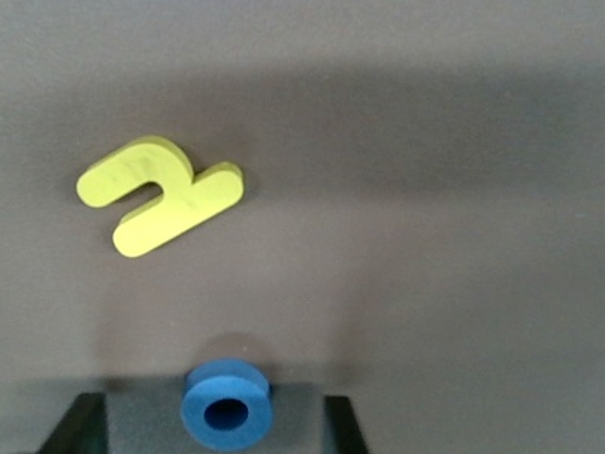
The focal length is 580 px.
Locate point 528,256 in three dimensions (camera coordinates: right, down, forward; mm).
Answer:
(57, 7, 151)

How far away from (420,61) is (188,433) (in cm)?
11.7

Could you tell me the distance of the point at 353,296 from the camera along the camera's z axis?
0.151 metres

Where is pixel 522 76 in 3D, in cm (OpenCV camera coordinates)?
(4.9, -3.4, 13.4)

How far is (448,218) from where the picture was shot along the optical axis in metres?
0.145

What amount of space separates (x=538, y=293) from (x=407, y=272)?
0.117 ft

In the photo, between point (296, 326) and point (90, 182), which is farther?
point (296, 326)

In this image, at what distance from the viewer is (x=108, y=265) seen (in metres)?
0.142

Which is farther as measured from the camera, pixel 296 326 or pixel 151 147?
pixel 296 326

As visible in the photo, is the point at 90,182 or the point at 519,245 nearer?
the point at 90,182

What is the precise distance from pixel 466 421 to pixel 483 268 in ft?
0.160

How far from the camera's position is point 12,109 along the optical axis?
12.6cm

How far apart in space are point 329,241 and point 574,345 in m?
0.075

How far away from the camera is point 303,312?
152 millimetres

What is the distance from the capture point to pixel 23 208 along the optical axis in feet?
0.441

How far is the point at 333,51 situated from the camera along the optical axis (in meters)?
0.128

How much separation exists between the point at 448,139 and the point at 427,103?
10mm

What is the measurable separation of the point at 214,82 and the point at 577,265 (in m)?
0.102

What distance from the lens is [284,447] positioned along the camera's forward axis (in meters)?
0.168

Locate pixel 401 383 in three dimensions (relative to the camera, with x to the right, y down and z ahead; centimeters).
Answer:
(2.7, 4.3, 16.3)

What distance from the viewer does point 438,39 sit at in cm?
12.9
